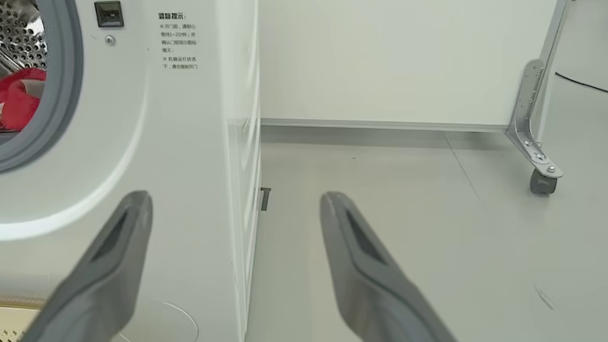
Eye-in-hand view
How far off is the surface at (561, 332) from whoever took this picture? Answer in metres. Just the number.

0.666

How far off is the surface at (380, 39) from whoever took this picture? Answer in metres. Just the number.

0.914

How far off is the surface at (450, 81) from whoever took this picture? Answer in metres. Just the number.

0.973

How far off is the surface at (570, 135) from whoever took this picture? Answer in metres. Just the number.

1.173

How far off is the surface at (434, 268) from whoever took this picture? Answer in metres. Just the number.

0.754

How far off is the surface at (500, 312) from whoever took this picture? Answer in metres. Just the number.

0.688

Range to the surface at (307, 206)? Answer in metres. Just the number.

0.860

